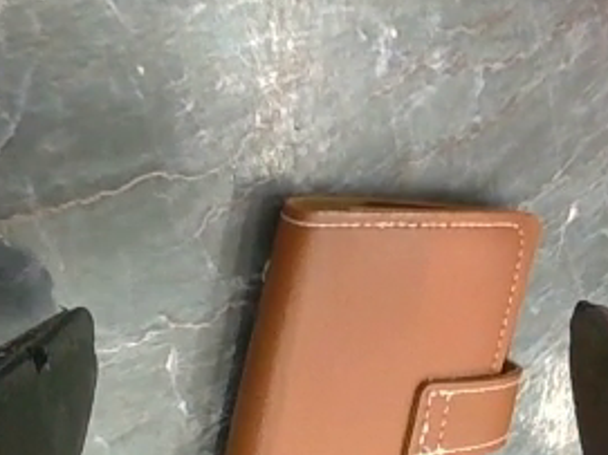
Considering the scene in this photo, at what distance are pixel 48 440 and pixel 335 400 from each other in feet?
0.26

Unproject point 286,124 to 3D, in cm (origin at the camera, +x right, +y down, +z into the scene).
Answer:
(-0.3, -2.0, 17.4)

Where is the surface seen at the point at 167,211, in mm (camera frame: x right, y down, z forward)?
(-25, -3, 164)

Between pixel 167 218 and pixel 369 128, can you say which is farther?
pixel 369 128

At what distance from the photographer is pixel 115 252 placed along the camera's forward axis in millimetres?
160

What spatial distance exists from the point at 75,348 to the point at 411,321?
0.274 ft

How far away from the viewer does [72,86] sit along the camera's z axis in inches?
5.69

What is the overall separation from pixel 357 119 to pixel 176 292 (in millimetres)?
52

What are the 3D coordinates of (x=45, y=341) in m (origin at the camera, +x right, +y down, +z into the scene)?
(-0.037, 0.016, 0.127)

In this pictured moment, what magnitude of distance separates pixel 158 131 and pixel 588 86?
12.9 centimetres

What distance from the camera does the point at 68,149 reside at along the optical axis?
5.81 inches

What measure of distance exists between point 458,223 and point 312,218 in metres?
0.04

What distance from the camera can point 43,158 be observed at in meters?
0.15

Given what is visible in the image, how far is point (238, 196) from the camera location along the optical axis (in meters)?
0.17

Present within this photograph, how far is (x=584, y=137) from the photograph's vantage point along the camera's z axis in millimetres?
240

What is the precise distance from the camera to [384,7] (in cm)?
17.9

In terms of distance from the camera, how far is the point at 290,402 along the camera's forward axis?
185 millimetres

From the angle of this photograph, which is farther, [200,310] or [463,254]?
[463,254]

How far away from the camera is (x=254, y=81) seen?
0.545 feet
